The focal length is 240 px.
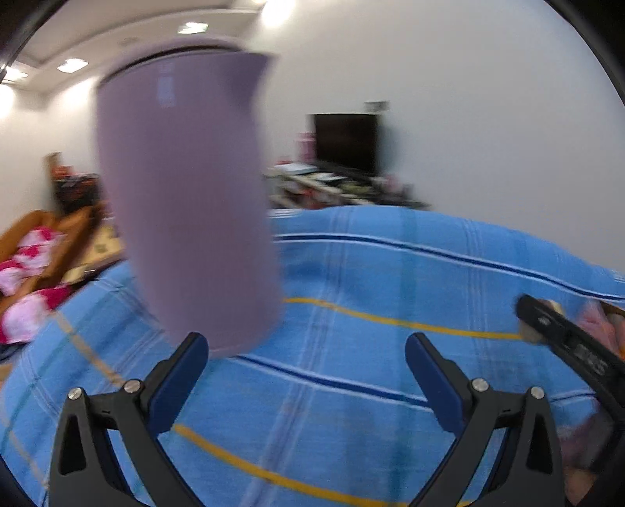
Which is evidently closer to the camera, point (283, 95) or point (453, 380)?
point (453, 380)

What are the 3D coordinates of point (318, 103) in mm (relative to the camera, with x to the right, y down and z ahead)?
(123, -1552, 1885)

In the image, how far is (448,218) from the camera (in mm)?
245

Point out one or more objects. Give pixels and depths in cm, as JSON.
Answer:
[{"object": "lilac kettle", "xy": [188, 203], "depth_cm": 12.2}, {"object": "cloth", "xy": [352, 410], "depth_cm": 14.0}]

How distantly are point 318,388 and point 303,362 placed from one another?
2.6cm

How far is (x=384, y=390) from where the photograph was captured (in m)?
0.149

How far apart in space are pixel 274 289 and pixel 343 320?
6.7 centimetres

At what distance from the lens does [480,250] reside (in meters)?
0.219

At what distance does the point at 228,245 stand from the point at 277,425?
0.406 ft

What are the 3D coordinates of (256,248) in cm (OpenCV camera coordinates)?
(-3.5, -1.3, 16.7)

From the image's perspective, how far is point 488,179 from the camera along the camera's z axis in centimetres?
96.6

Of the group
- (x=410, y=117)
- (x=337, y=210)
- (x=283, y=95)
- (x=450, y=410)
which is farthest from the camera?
(x=283, y=95)

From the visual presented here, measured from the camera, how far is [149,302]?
0.547 ft

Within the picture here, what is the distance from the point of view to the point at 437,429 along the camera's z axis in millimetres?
117

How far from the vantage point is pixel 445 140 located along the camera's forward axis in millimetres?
1101

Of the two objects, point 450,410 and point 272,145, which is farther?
point 272,145

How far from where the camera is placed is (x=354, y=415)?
0.448ft

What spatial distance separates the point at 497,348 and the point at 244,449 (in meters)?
0.229
